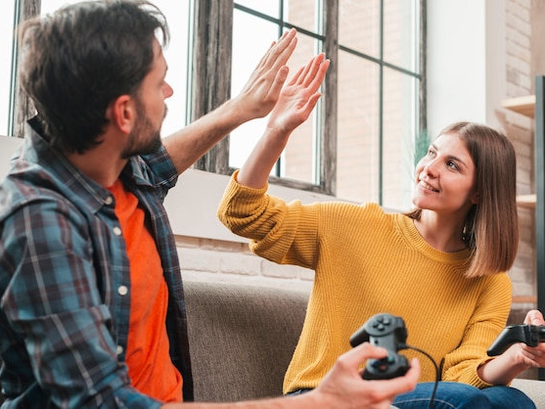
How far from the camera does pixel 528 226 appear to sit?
13.2 ft

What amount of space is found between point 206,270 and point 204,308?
1.84 feet

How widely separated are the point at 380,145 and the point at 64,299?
2.84 m

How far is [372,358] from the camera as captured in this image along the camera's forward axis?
3.55 feet

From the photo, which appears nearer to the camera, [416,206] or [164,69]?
[164,69]

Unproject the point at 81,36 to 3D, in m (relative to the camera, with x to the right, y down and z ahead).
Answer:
(-0.27, -0.24, 1.15)

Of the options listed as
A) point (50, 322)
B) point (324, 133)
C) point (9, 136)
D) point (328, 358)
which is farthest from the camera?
point (324, 133)

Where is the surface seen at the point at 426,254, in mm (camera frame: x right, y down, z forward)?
(374, 123, 1958)

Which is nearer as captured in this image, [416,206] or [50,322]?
[50,322]

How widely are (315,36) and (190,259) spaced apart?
51.0 inches

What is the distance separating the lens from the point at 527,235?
4020 millimetres

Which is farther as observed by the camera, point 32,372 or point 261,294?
point 261,294

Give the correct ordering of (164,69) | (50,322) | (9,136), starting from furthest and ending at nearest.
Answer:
(9,136), (164,69), (50,322)

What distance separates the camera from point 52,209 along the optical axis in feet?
3.59

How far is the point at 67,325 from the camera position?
104 cm

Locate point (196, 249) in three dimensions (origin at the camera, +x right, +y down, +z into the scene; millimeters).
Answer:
(-242, 141, 2559)

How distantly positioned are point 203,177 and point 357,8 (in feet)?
4.91

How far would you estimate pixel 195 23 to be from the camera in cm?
288

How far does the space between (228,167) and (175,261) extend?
5.02 ft

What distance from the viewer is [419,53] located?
13.2 feet

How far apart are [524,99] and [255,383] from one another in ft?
7.32

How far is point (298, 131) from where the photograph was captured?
3.27 meters

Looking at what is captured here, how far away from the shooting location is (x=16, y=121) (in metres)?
2.34
